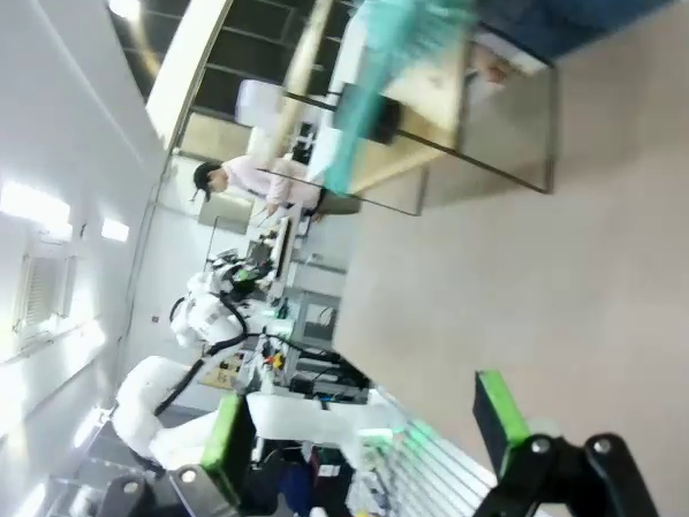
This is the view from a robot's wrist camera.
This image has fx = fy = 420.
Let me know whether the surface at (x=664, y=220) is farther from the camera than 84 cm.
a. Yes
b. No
b
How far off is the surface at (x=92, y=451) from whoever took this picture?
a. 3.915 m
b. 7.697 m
a
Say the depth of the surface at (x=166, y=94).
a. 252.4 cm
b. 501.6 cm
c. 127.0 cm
b
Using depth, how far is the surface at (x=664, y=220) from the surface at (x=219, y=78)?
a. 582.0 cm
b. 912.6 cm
a
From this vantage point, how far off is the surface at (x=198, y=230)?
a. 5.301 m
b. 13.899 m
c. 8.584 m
a
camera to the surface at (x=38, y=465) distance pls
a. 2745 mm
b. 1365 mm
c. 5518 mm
a
